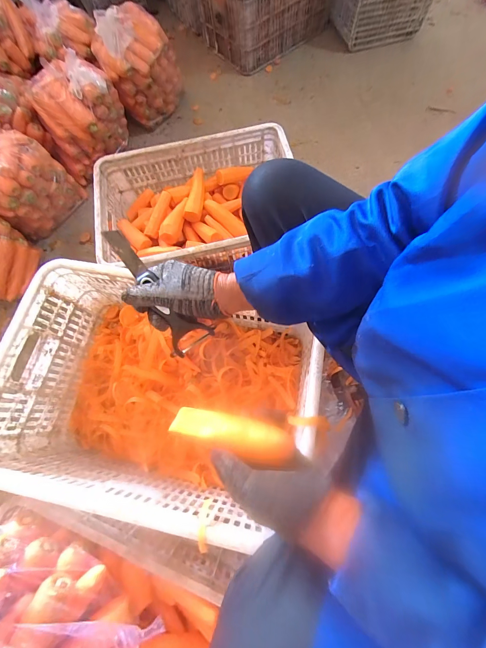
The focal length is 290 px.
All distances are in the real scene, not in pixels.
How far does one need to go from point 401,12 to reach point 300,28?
43.4cm

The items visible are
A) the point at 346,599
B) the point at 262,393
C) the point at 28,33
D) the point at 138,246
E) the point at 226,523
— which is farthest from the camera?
the point at 28,33

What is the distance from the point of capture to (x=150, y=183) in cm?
85.6

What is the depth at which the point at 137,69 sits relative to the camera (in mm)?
952

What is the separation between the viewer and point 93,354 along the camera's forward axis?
2.512 ft

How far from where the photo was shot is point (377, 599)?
258 millimetres

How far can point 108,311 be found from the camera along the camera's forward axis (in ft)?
2.707

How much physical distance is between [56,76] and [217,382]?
1089 millimetres

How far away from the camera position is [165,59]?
0.955m

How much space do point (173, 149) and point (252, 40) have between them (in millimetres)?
911

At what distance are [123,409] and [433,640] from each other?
0.685 meters

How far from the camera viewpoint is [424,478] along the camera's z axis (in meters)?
0.231

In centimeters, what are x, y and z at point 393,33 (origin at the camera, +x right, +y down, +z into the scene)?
(68.2, -131.9, 119.7)

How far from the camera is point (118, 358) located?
773 millimetres

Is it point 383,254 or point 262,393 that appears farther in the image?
point 262,393

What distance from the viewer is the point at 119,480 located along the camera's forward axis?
591 millimetres

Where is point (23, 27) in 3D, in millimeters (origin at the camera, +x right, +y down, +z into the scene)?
(-773, -1049, 957)

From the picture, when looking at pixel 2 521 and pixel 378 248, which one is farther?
pixel 2 521

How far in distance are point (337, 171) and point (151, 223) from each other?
908 mm

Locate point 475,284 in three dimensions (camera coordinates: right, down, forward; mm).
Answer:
(149, -26, 178)

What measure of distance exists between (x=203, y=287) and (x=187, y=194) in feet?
1.858

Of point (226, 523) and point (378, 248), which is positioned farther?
point (226, 523)

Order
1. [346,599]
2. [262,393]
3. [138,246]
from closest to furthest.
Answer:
1. [346,599]
2. [262,393]
3. [138,246]
